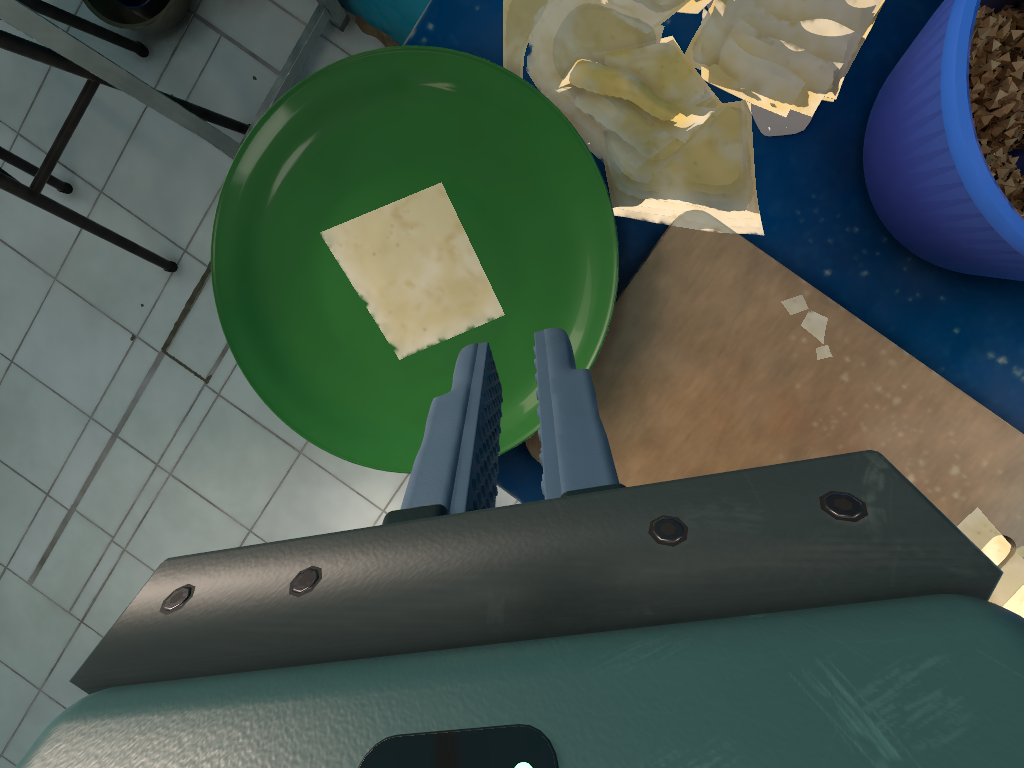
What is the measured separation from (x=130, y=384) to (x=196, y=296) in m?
0.230

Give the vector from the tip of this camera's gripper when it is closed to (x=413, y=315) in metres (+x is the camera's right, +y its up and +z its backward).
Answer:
(-0.052, 0.027, -0.077)

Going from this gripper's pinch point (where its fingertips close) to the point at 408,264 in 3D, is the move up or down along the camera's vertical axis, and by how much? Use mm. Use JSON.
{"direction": "up", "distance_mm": 53}

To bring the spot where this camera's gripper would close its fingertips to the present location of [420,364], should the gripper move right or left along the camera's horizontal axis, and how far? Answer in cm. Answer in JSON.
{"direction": "left", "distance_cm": 4.9}

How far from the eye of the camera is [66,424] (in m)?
0.922

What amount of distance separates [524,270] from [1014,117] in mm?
208

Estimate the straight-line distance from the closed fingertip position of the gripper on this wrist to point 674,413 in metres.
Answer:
0.107

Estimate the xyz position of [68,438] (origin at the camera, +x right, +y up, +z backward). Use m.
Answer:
(-0.912, -0.112, -0.924)

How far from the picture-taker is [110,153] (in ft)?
2.826

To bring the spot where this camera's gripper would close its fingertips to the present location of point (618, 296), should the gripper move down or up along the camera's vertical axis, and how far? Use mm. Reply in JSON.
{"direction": "up", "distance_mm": 36}

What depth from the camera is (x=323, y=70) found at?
209 millimetres

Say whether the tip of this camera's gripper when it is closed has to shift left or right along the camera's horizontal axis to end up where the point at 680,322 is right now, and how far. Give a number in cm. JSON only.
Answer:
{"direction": "right", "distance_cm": 8.0}

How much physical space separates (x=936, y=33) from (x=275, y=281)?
288 millimetres

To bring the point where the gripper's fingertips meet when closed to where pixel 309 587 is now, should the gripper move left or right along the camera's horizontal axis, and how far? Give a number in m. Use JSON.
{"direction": "left", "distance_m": 0.030}

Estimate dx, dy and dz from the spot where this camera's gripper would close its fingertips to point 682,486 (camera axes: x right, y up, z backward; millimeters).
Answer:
(22, -22, 90)

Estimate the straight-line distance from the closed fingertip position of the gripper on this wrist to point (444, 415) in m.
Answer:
0.045

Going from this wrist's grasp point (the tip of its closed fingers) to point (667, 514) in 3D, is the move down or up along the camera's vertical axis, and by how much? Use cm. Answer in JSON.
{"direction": "down", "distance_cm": 2.5}

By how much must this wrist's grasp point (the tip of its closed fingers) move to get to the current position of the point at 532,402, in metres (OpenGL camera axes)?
(0.008, -0.017, -0.068)

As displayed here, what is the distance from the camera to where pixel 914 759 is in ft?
0.113

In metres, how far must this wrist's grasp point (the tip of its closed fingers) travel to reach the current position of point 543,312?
0.077
